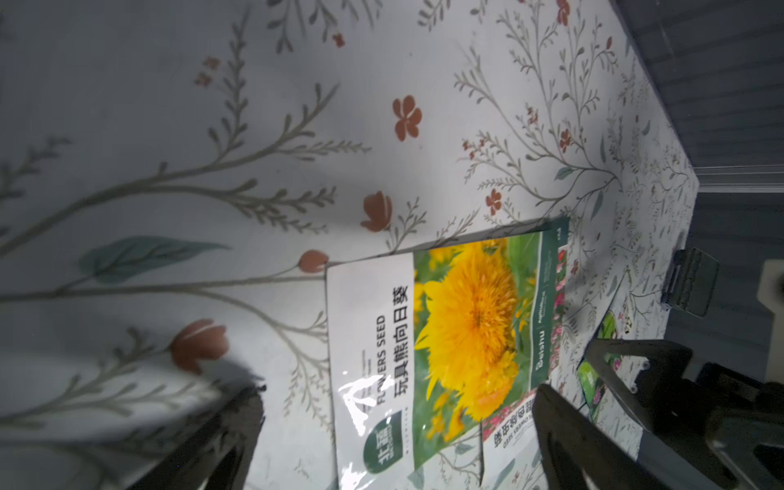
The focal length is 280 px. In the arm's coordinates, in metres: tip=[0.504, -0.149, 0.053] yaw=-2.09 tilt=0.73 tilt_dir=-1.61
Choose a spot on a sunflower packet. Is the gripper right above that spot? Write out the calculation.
Sunflower packet: pixel (445, 337)
Spot straight below the gripper: (350, 362)
Gap right in the image ~ 0.058 m
Gap up in the image ~ -0.007 m, ignoring height (the point only appears above the landing spot because of the viewpoint)
Image right, in the arm's axes = (cos(yaw), sin(yaw)) = (cos(-2.09), sin(-2.09)) = (-0.496, -0.868)
Image up, in the arm's axes = (-sin(yaw), cos(yaw)) = (0.868, -0.496)
Move = gap right * image right + gap up * image up = 0.058 * (-0.496, -0.868) + (-0.007) * (0.868, -0.496) = (-0.035, -0.047) m
New position = tip + move = (0.504, -0.149) + (-0.035, -0.047) = (0.469, -0.196) m
Distance to move = sqrt((-0.035)**2 + (-0.047)**2) = 0.059 m
Lined up (within 0.02 m)? 0.059 >= 0.02, so no
